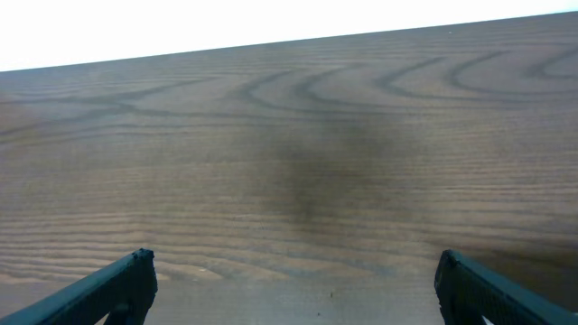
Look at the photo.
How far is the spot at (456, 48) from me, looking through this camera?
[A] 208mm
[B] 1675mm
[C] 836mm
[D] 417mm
D
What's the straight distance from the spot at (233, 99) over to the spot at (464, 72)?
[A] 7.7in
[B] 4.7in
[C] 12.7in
C
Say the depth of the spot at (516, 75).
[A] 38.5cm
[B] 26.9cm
A
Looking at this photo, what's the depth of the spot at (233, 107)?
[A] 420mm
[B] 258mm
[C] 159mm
A
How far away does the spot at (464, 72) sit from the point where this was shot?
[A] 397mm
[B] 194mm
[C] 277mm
A
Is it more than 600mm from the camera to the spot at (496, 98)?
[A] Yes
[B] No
B
